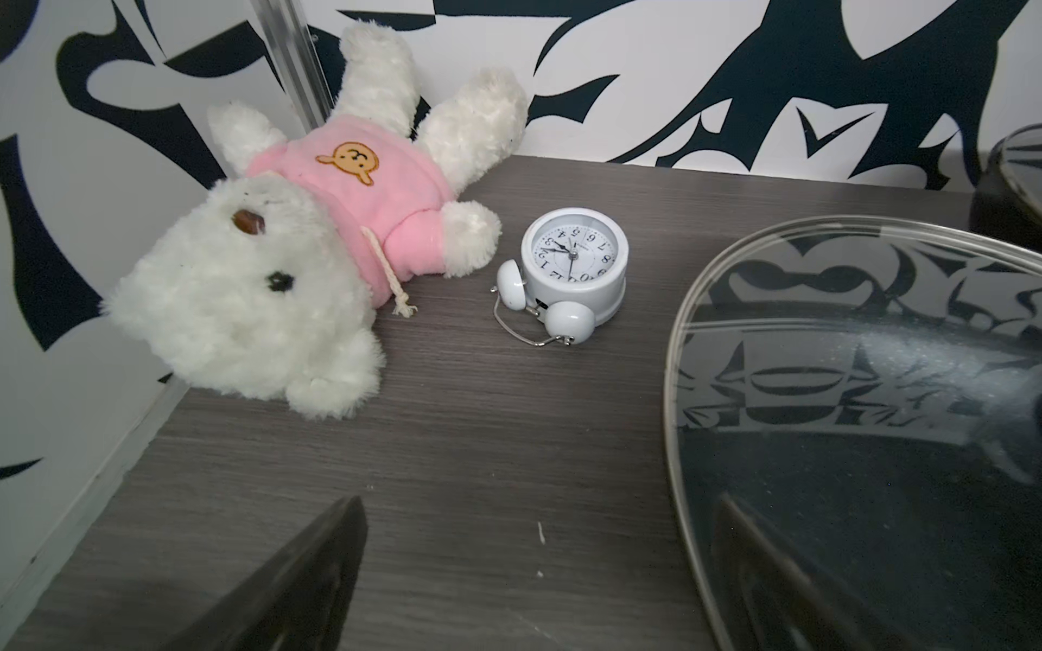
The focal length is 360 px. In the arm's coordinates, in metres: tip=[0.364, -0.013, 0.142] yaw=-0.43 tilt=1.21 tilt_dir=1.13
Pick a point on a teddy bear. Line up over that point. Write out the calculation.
Teddy bear: pixel (255, 292)
Where the gripper would land: (520, 592)
Offset right in the picture ≈ -0.142 m
Offset up in the picture ≈ 0.108 m
Picture right, in the arm's axes = (cos(yaw), sin(yaw)) = (cos(-0.43), sin(-0.43)) = (0.909, -0.417)
Picture up, in the arm's axes = (-sin(yaw), cos(yaw)) = (0.417, 0.909)
Move = offset right · picture right + offset up · picture up = -0.142 · (0.909, -0.417) + 0.108 · (0.417, 0.909) = (-0.084, 0.157) m
Goal = tip + move = (0.364, -0.013) + (-0.084, 0.157) = (0.280, 0.144) m
Length of the move = √((-0.084)² + 0.157²) = 0.178 m
Lined up already (within 0.02 m)? 0.178 ≥ 0.02, so no
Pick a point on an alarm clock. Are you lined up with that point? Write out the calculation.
Alarm clock: pixel (566, 286)
Where the gripper would land: (520, 592)
Offset right in the picture ≈ 0.027 m
Offset up in the picture ≈ 0.153 m
Picture right, in the arm's axes = (cos(yaw), sin(yaw)) = (cos(-0.43), sin(-0.43)) = (0.909, -0.417)
Picture up, in the arm's axes = (-sin(yaw), cos(yaw)) = (0.417, 0.909)
Move = offset right · picture right + offset up · picture up = 0.027 · (0.909, -0.417) + 0.153 · (0.417, 0.909) = (0.088, 0.128) m
Goal = tip + move = (0.364, -0.013) + (0.088, 0.128) = (0.452, 0.115) m
Length of the move = √(0.088² + 0.128²) = 0.155 m
Lined up (within 0.02 m)? 0.155 ≥ 0.02, so no
